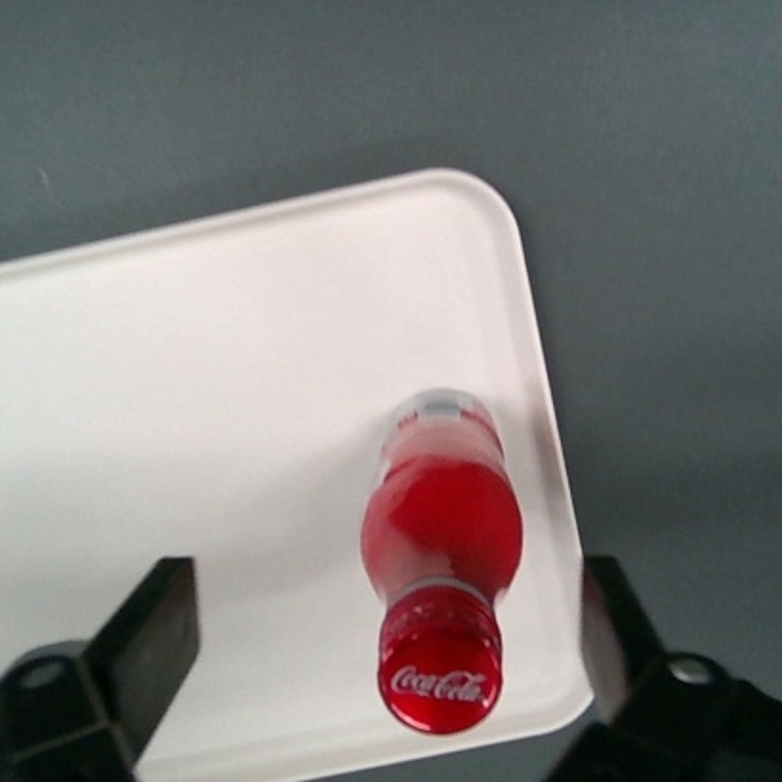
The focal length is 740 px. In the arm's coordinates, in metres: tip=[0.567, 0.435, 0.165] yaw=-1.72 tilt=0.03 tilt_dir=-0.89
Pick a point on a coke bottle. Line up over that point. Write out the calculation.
Coke bottle: pixel (443, 535)
Where the gripper would land: (389, 492)
Gap right in the picture: about 0.015 m
Gap up in the picture: about -0.005 m
Picture right, in the arm's axes = (cos(yaw), sin(yaw)) = (cos(-1.72), sin(-1.72)) = (-0.149, -0.989)
Picture up, in the arm's axes = (-sin(yaw), cos(yaw)) = (0.989, -0.149)
Move = gap right * picture right + gap up * picture up = 0.015 * (-0.149, -0.989) + (-0.005) * (0.989, -0.149) = (-0.007, -0.014) m
New position = tip + move = (0.567, 0.435) + (-0.007, -0.014) = (0.560, 0.421) m
Distance to move = sqrt((-0.007)^2 + (-0.014)^2) = 0.016 m
Lined up already (within 0.02 m)? 0.016 < 0.02, so yes
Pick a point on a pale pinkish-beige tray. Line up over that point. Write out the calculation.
Pale pinkish-beige tray: pixel (94, 401)
Where the gripper would land: (389, 492)
Gap right in the picture: about -0.128 m
Gap up in the picture: about 0.008 m
Picture right, in the arm's axes = (cos(yaw), sin(yaw)) = (cos(-1.72), sin(-1.72)) = (-0.149, -0.989)
Picture up, in the arm's axes = (-sin(yaw), cos(yaw)) = (0.989, -0.149)
Move = gap right * picture right + gap up * picture up = -0.128 * (-0.149, -0.989) + 0.008 * (0.989, -0.149) = (0.027, 0.125) m
New position = tip + move = (0.567, 0.435) + (0.027, 0.125) = (0.594, 0.560) m
Distance to move = sqrt(0.027^2 + 0.125^2) = 0.128 m
Lined up already (within 0.02 m)? 0.128 >= 0.02, so no
